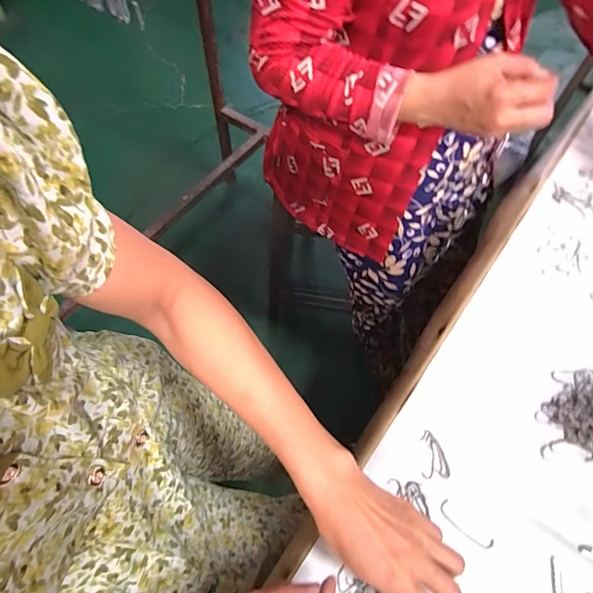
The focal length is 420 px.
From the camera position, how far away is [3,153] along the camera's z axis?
0.188 m

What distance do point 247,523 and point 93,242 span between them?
1.317 ft

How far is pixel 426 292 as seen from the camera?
0.985 metres

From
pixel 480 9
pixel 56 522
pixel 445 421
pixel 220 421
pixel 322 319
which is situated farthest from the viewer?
pixel 322 319

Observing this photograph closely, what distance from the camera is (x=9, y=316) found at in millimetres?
232

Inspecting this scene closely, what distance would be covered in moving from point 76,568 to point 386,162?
2.056 feet

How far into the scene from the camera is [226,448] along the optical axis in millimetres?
651

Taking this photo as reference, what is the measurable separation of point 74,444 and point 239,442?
413mm

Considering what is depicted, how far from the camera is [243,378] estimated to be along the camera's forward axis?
0.339m

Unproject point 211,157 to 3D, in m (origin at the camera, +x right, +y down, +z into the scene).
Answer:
(-0.369, -0.586, 1.800)

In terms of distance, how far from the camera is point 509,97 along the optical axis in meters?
0.432

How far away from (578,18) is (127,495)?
2.743ft

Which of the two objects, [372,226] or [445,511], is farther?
[372,226]

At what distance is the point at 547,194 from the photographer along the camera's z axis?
61.6 centimetres

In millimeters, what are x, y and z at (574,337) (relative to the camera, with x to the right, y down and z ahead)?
(318, 50, 502)

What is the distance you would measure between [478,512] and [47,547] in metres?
0.373

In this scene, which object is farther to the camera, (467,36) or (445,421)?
(467,36)

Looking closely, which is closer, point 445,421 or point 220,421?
point 445,421

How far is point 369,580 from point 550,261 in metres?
0.449

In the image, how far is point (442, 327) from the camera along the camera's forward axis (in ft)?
1.691

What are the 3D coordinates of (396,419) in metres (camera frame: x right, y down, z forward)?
(0.104, 0.131, 0.443)

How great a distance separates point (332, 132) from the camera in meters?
0.646

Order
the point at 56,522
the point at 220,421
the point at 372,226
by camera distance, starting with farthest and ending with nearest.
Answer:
the point at 372,226, the point at 220,421, the point at 56,522
